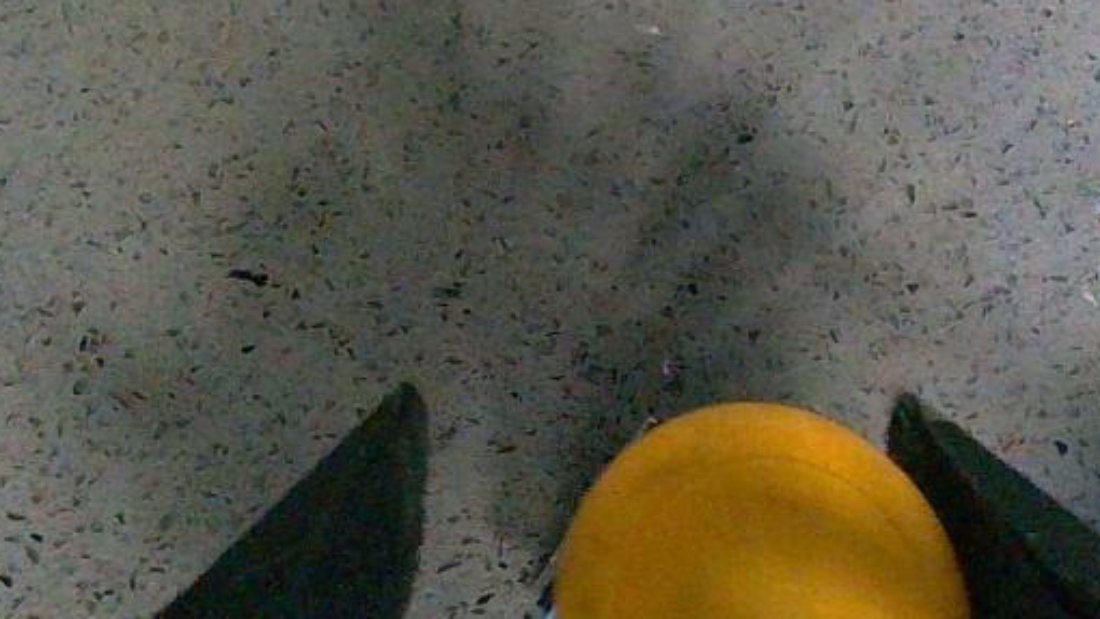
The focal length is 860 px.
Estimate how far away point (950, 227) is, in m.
0.168
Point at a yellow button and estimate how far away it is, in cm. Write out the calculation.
Position in the image: (758, 587)
Edge pixels: (559, 571), (958, 571)
Size in pixels = 958 − 559 = 399 px
True size ≈ 3.7 cm
Distance = focal length × true size / size in pixels = 860 × 3.7 / 399 = 8.0 cm
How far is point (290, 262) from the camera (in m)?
0.155
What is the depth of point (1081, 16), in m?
0.192
